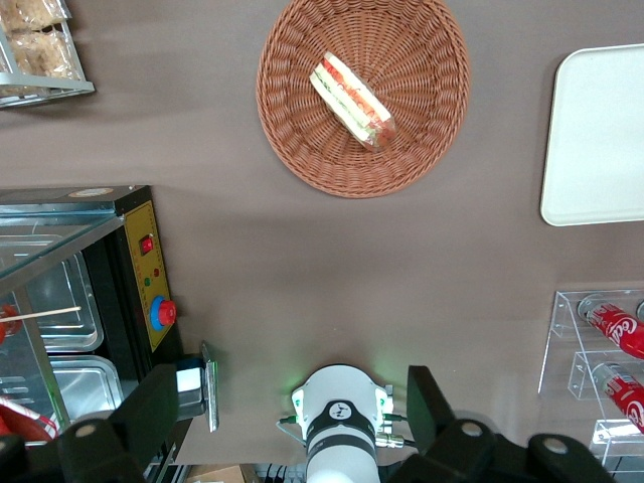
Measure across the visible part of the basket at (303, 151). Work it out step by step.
Real span ≈ 29.2 cm
Edge pixels: (257, 99), (468, 99)
Span in pixels = 468 - 257 = 211 px
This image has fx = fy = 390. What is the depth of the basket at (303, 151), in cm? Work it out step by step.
Depth = focal length × real span / span in pixels = 390 × 29.2 / 211 = 54.0 cm
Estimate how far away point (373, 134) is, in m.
0.490
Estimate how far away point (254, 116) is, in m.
0.601
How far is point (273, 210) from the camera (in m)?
0.654
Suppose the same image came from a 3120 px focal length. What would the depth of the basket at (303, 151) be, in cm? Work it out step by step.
Depth = focal length × real span / span in pixels = 3120 × 29.2 / 211 = 431.8 cm
